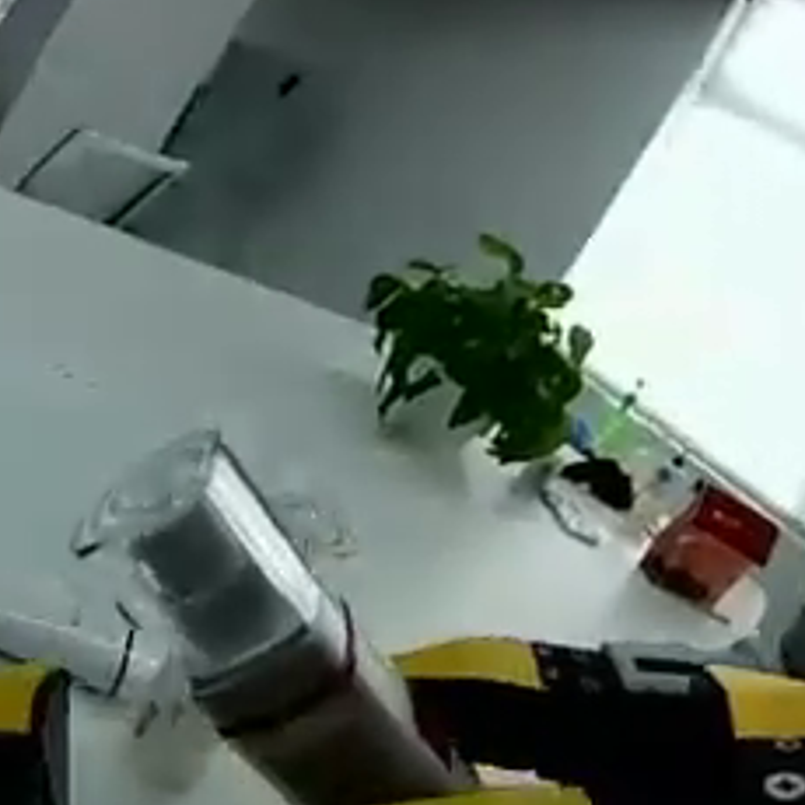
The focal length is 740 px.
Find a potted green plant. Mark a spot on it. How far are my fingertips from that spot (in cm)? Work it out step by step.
Where the fingertips would meet: pixel (370, 635), depth ≈ 12.4 cm
Potted green plant: pixel (488, 341), depth ≈ 107.0 cm
Ahead = object depth − fingertip depth = 107.0 − 12.4 = 94.6 cm
Right of the fingertips ≈ 15.2 cm
Down from the fingertips ≈ -6.2 cm
Straight-line distance = √(ahead² + right² + down²) = √(94.6² + 15.2² + (-6.2)²) = 96.0 cm
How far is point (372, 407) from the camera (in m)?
1.205
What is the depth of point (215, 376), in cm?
90.8
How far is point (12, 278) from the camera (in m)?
0.782
